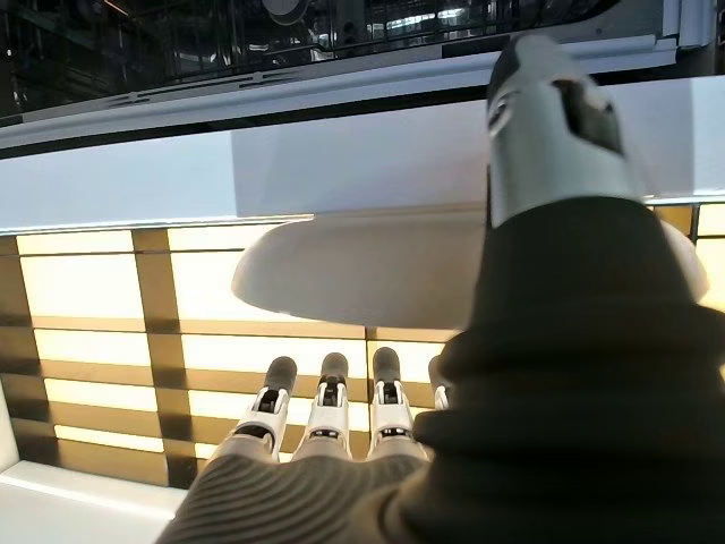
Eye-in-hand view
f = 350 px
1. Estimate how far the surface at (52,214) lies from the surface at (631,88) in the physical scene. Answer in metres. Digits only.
0.272
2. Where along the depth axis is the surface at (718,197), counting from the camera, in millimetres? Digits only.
125
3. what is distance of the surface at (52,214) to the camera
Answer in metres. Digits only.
0.190
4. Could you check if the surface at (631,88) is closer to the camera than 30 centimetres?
yes
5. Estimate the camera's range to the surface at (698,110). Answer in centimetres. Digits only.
12.2
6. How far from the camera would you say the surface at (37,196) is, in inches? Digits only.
7.4
